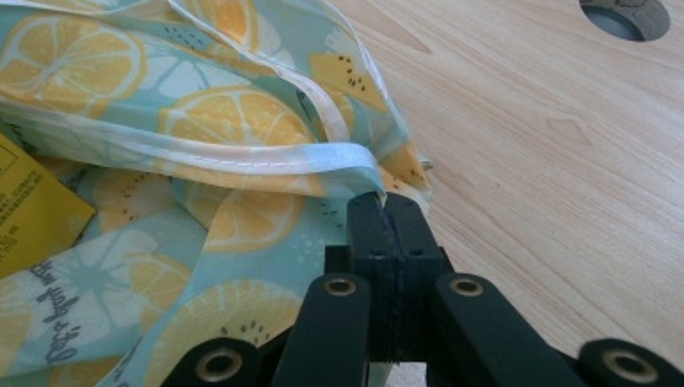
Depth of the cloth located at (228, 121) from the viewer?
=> 4.1 inches
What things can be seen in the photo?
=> A patterned fabric item, a yellow object with dark print, a black gripper and a wood-grain surface with a round hole.
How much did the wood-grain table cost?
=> The photo can't tell me that.
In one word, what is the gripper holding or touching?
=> Fabric
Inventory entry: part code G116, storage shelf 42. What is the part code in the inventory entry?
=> It is G116.
